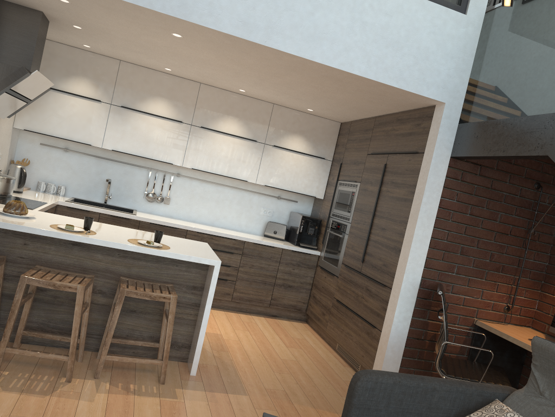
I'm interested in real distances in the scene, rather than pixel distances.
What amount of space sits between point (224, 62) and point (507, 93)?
2.24 metres

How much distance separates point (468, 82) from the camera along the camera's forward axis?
3829 millimetres

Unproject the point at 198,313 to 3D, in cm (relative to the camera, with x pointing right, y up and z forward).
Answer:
(-60, -79, 365)

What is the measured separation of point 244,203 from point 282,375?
251 cm

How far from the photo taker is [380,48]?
360cm

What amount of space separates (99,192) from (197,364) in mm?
2767

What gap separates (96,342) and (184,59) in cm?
253

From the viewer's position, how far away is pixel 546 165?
4110 mm

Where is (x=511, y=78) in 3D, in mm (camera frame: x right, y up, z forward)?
(1672, 926, 3427)

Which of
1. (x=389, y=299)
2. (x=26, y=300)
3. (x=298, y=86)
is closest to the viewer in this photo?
(x=26, y=300)

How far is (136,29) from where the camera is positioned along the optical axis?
12.2ft

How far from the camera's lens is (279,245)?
5433 mm

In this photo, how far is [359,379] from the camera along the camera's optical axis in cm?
237

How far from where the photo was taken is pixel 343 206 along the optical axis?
623 cm

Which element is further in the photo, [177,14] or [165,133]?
[165,133]

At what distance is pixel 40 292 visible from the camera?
11.0 ft

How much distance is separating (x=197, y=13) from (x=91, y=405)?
2.53 m

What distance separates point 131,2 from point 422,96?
2.23 meters

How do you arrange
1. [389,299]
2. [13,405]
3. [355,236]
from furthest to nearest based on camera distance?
[355,236] > [389,299] > [13,405]

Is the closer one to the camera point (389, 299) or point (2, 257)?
point (2, 257)

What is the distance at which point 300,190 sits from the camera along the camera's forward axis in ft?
18.8

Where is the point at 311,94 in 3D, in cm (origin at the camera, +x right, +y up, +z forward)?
(33, 109, 462)

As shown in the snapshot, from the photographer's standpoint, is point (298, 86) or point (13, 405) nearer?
point (13, 405)
